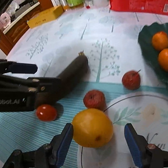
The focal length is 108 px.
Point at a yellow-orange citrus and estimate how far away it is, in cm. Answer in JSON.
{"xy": [92, 127], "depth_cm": 11.3}
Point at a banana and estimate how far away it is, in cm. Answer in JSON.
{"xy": [71, 71], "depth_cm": 17.4}
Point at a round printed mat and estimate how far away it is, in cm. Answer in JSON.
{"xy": [159, 134], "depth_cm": 13.6}
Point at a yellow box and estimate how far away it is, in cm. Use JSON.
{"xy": [45, 18], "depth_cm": 36.1}
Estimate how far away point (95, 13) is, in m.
0.325
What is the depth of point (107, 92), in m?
0.178
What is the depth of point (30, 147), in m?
0.158
